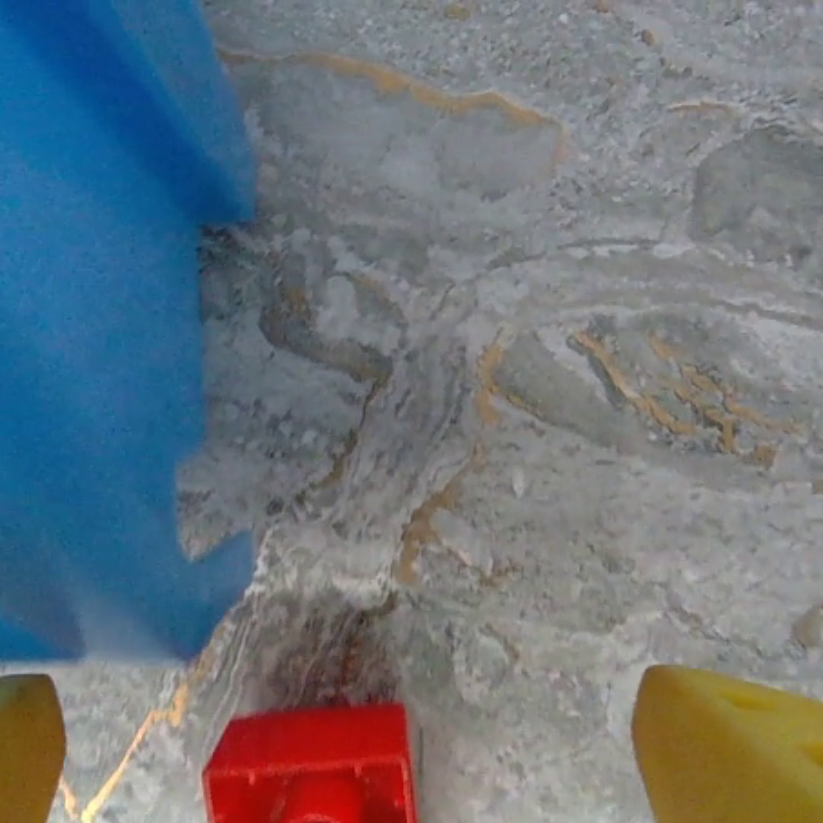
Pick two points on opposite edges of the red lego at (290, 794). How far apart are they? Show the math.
True span ~ 3.1 cm
Edge pixels: (206, 801), (413, 786)
Apparent span = sqrt((413 - 206)**2 + (801 - 786)**2) = 208 px
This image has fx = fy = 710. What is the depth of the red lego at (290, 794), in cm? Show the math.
Distance from the camera = focal length * true span / apparent span = 710 * 3.1 / 208 = 10.6 cm
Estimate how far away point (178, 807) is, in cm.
13.2
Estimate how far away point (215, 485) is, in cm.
12.9
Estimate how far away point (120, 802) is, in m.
0.133
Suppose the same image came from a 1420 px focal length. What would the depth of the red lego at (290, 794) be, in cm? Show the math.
Distance from the camera = focal length * true span / apparent span = 1420 * 3.1 / 208 = 21.2 cm
